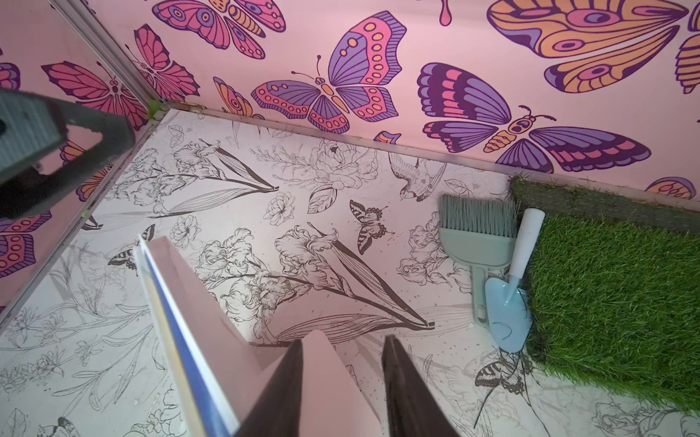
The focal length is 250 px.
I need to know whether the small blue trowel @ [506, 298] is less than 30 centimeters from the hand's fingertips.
No
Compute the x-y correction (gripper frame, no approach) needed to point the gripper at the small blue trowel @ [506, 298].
Right: 23.3 centimeters; down: 17.2 centimeters
